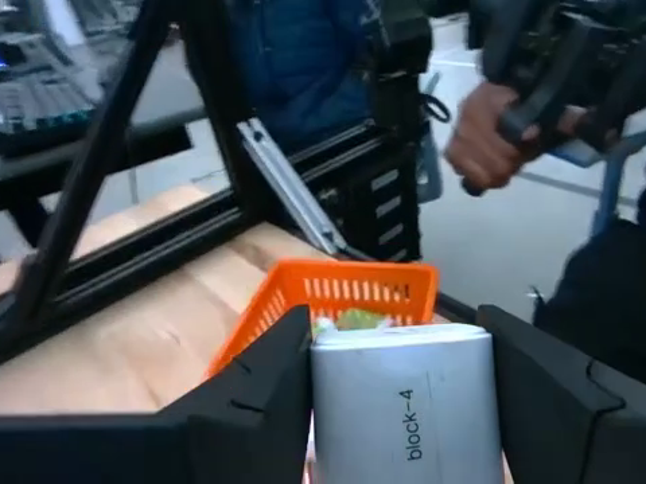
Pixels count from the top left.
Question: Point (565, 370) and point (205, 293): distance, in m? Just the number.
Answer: 0.347

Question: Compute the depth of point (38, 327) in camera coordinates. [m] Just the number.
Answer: 0.365

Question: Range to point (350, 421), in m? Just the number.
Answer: 0.083

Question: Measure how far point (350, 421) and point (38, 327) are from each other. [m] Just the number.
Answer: 0.366

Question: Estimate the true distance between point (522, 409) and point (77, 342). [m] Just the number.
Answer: 0.368

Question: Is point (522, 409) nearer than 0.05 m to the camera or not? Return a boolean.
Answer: false

